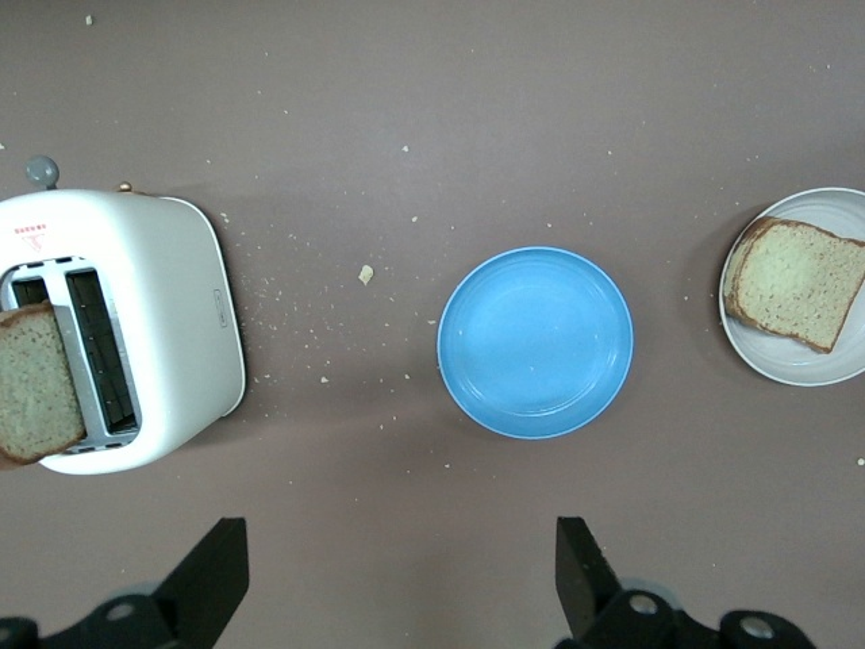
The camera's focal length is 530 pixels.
1. The plate near x=535, y=330 is where the slice has to end up. Which way does it move, left or right?
right
2. Getting the plate near x=535, y=330 to the toaster means moving it which way on screen, right or left?
left
3. Is the plate near x=535, y=330 narrow enough to fit between the fingers when they open to 40 centimeters? (Y/N)
Y
4. Relative to the photo, should the slice be pushed down or up so it arrives at the toaster?
up
